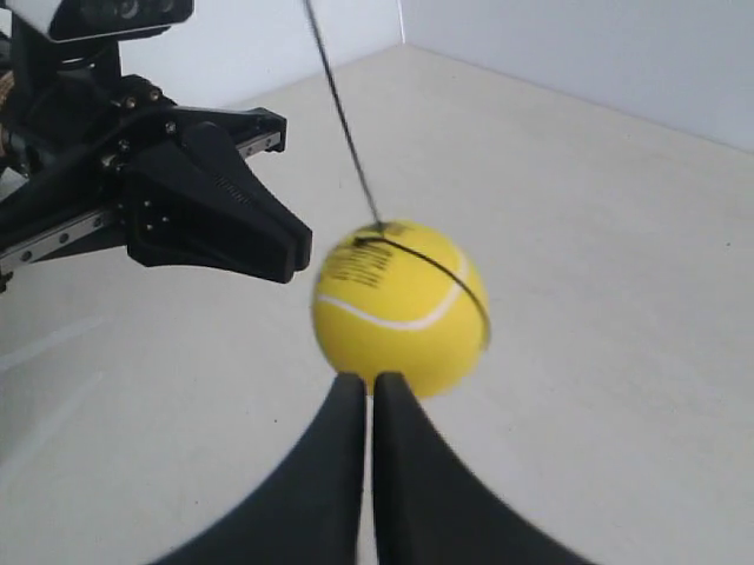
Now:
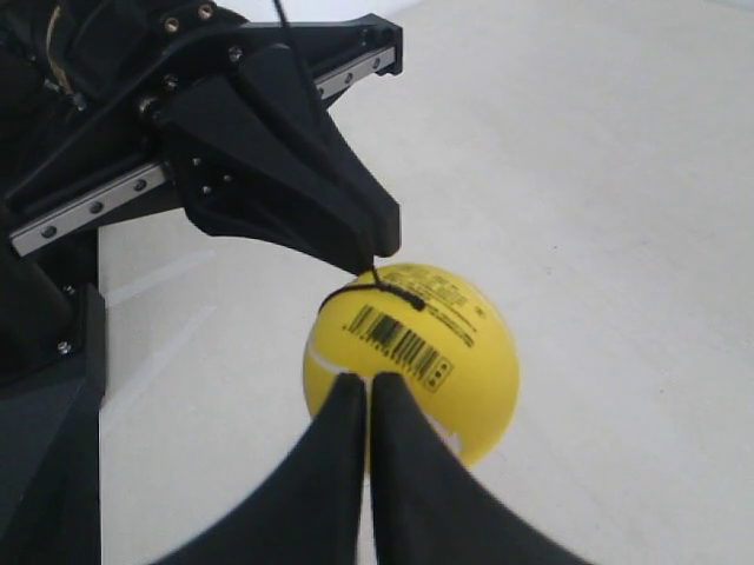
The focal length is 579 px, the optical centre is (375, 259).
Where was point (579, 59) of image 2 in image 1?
[448, 142]
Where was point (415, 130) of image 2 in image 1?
[305, 200]
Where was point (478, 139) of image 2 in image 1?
[362, 210]
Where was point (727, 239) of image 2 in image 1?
[563, 299]
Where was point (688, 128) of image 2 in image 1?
[534, 205]
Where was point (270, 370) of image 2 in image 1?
[162, 434]
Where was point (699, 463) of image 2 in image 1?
[540, 489]
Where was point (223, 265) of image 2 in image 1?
[113, 331]
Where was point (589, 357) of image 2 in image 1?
[454, 404]
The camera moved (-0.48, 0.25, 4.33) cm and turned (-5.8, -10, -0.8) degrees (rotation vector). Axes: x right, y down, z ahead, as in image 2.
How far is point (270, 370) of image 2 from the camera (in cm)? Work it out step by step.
Match in image 1: (162, 434)
Lens distortion: small
With the camera's turn undone = (162, 434) rotated by (5.8, 10, 0.8) degrees = (273, 363)
Parallax in y = 363 - 370 = -7 px, too small to triangulate
Depth by eye ≈ 39.8 cm
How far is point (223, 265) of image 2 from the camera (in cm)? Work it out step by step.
Match in image 1: (113, 331)
Lens distortion: small
With the camera's turn undone = (113, 331) rotated by (5.8, 10, 0.8) degrees = (228, 267)
Parallax in x = 228 - 223 = 5 px, too small to triangulate
Depth by eye ≈ 50.5 cm
